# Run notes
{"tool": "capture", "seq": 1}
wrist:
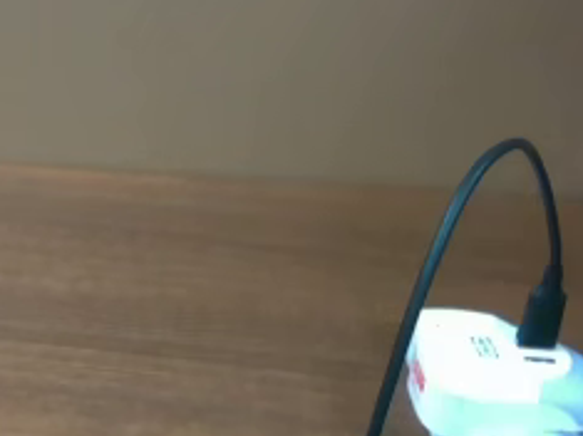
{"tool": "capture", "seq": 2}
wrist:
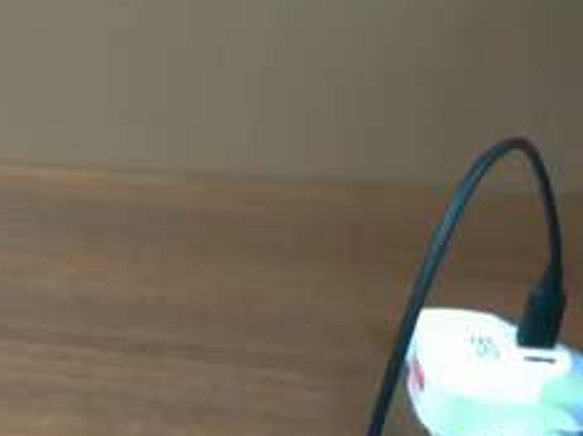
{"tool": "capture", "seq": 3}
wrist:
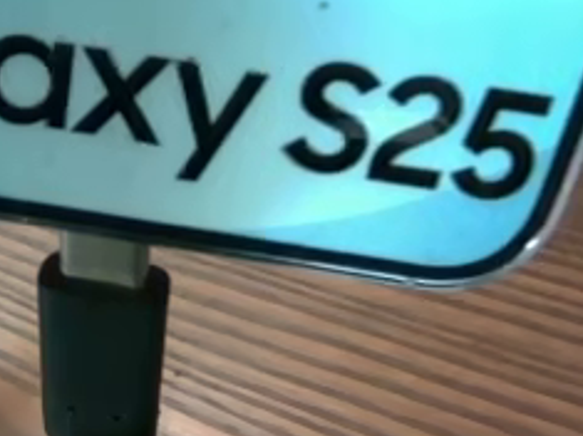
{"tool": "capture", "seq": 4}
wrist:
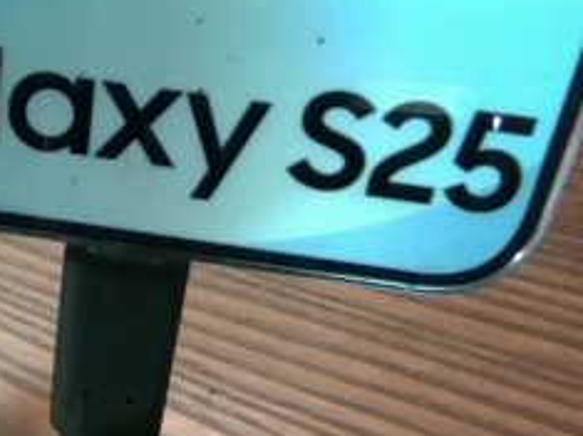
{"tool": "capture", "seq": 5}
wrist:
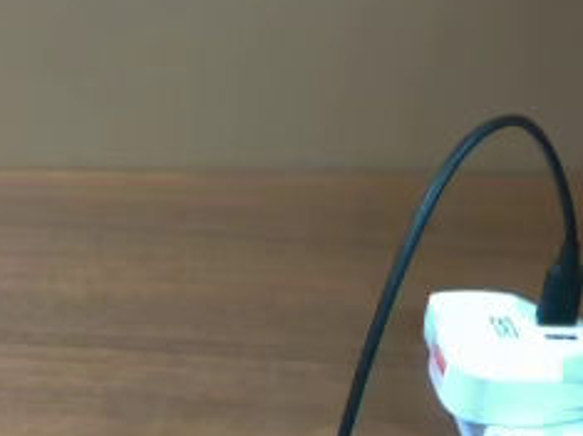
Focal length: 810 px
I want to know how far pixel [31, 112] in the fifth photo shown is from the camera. Roughly 23.8 inches
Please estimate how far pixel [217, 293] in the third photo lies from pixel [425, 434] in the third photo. Roughly 3.3 inches
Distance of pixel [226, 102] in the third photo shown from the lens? Roughly 2.4 inches
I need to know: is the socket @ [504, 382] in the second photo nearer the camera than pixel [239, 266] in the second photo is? Yep
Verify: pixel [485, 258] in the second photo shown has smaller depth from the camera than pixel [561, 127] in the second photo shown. Yep
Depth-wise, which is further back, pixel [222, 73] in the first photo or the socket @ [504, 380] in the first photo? Pixel [222, 73] in the first photo
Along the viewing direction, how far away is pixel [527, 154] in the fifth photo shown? Roughly 26.2 inches
